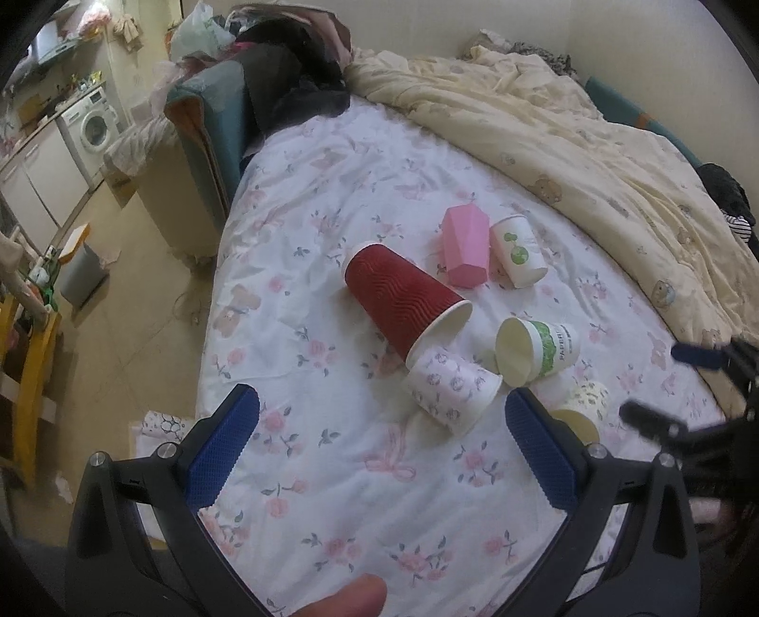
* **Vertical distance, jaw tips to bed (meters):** 0.151
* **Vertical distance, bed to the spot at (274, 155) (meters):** 0.016
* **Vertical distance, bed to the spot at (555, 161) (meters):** 0.086
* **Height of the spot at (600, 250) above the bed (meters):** 0.025
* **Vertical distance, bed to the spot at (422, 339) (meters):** 0.064
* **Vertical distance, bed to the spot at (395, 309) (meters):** 0.057
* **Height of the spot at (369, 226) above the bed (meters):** 0.000
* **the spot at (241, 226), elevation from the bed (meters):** 0.000
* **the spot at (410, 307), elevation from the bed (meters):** 0.066
